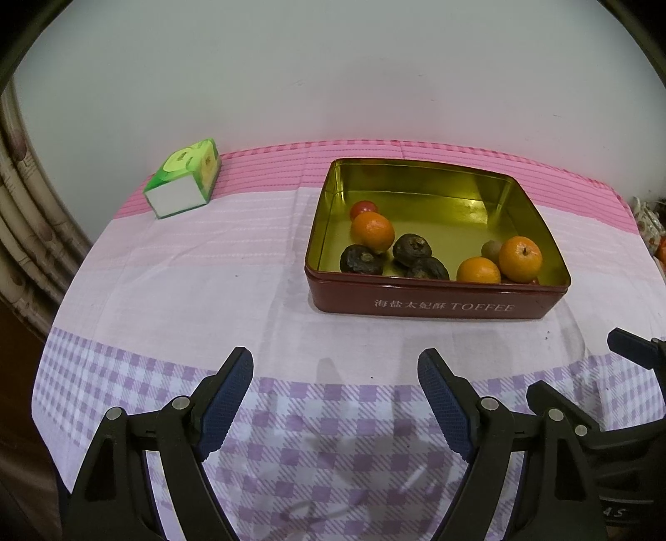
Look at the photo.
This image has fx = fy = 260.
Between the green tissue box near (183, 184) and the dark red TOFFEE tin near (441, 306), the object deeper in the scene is the green tissue box.
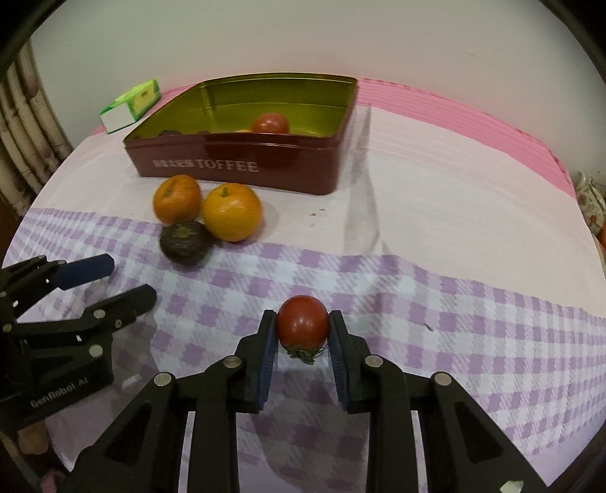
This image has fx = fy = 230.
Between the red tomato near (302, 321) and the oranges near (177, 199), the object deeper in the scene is the oranges.
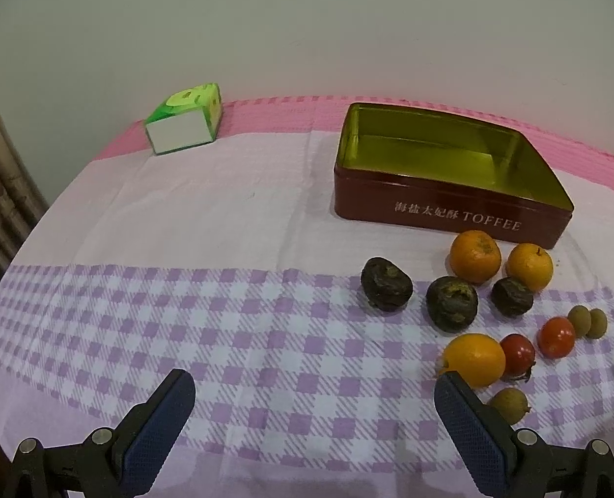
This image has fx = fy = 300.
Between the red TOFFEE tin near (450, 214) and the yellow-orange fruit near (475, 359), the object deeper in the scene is the red TOFFEE tin.
